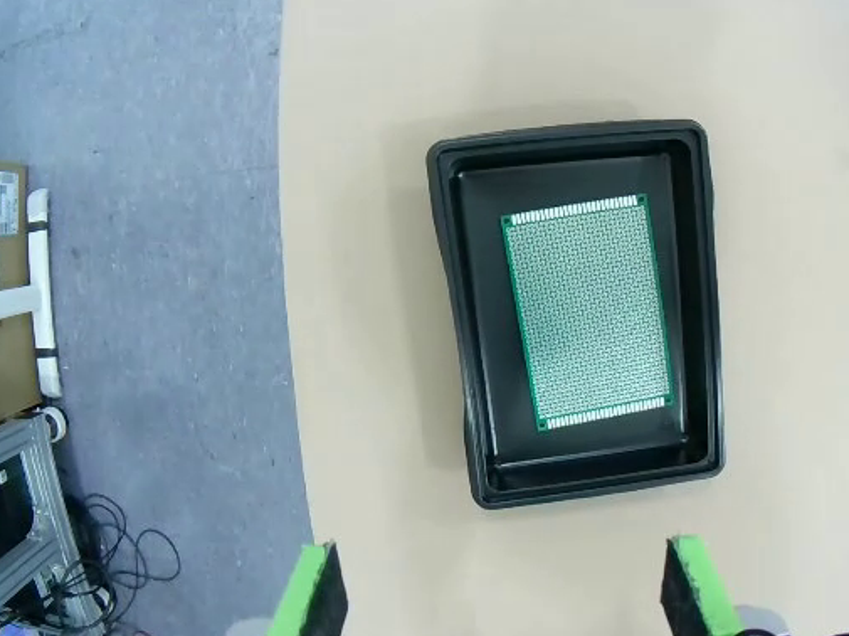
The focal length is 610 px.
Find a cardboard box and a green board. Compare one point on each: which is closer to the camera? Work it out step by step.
Cardboard box: at (0, 349), depth ≈ 102.6 cm
Green board: at (582, 258), depth ≈ 31.9 cm
Comparison: 31.9 < 102.6
Closer: green board
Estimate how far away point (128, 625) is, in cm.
134.6
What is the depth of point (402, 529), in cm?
35.0
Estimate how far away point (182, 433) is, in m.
1.229
